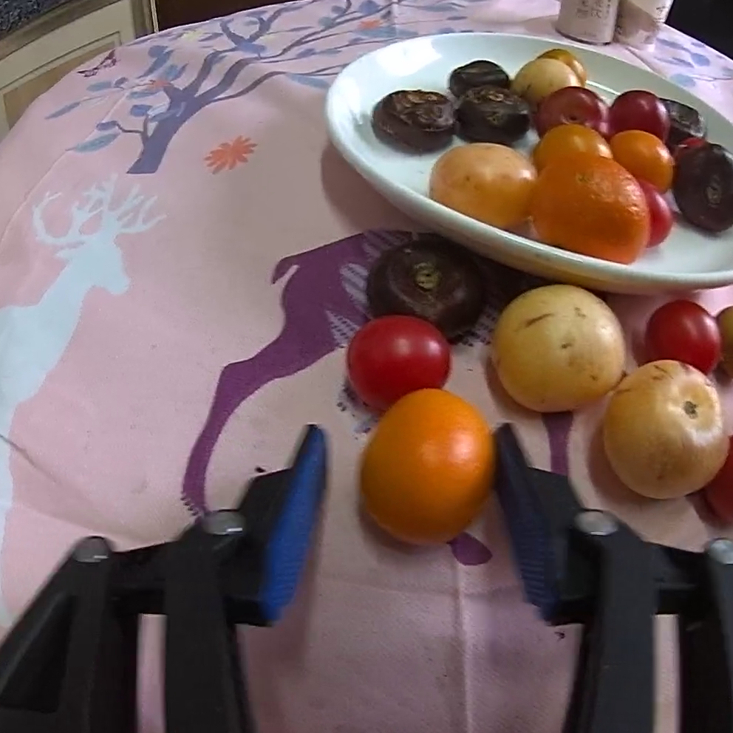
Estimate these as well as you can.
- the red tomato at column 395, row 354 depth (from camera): 5 in
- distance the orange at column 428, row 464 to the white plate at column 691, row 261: 6 in
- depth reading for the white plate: 7 in
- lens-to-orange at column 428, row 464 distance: 4 in
